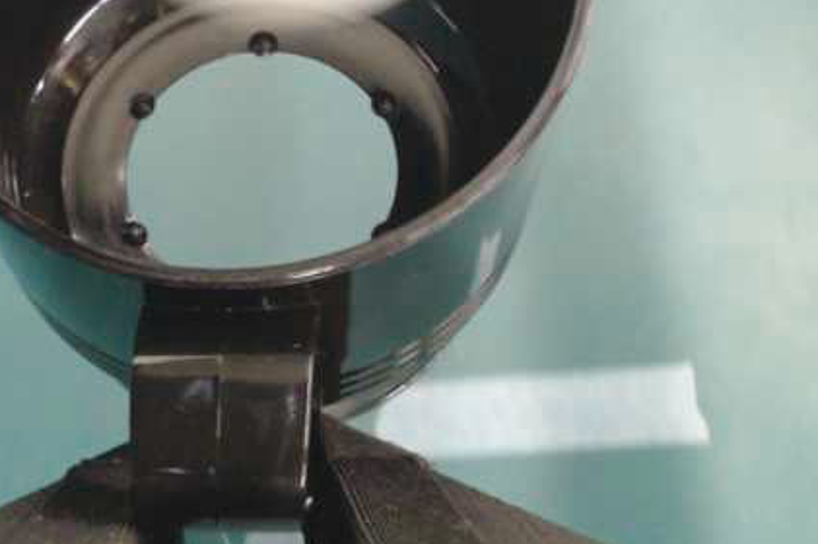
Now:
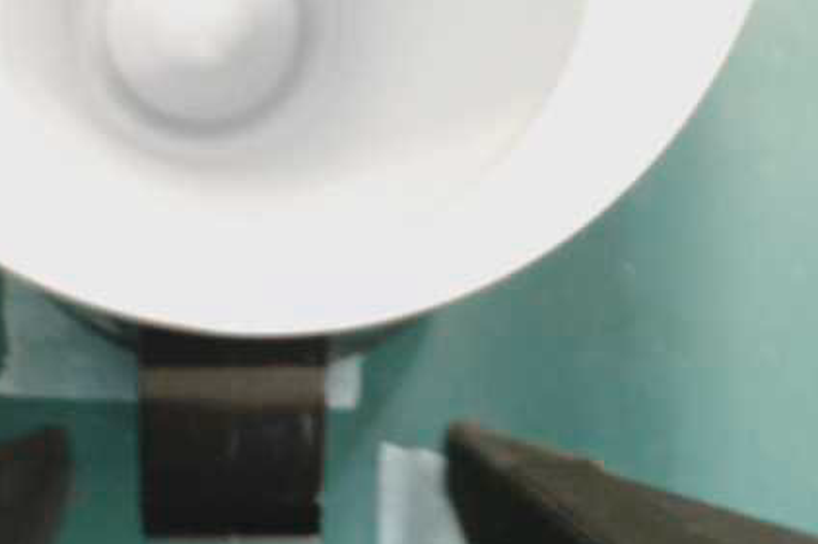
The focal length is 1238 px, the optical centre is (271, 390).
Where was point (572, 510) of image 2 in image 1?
on the gripper
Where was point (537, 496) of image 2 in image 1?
on the gripper
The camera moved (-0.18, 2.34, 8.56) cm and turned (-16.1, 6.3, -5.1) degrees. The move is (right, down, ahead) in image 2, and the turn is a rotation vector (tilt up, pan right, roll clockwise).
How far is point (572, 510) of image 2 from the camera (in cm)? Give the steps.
Same point in image 1: it moves with the camera, so can't triangulate
Depth by eye ≈ 11.1 cm
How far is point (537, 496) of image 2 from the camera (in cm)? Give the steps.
Same point in image 1: it moves with the camera, so can't triangulate
Depth by eye ≈ 11.7 cm
